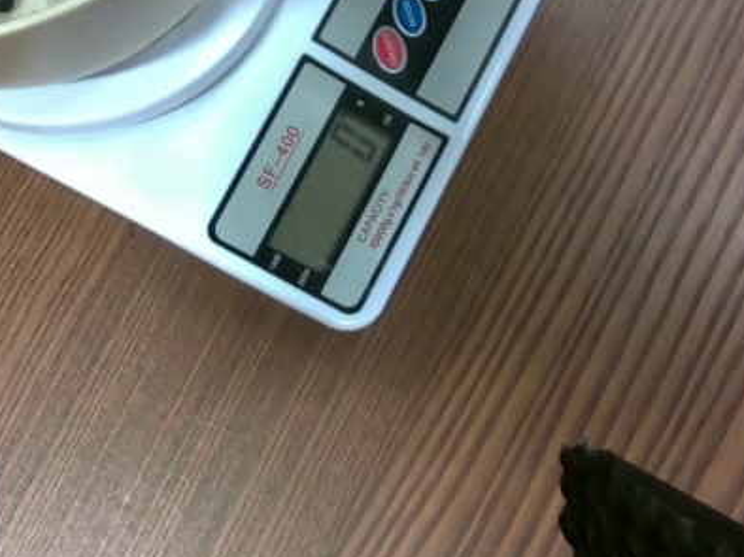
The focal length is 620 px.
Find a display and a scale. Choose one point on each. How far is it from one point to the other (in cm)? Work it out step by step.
Display: at (312, 229), depth ≈ 19.8 cm
Scale: at (270, 136), depth ≈ 19.7 cm
Offset across the image ≈ 3.3 cm
Depth offset = 19.8 − 19.7 = 0.1 cm
Total distance = √(offset across the image² + depth offset²) = √(3.3² + 0.1²) = 3.3 cm
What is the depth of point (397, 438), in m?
0.212
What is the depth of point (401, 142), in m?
0.202
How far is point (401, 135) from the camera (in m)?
0.202
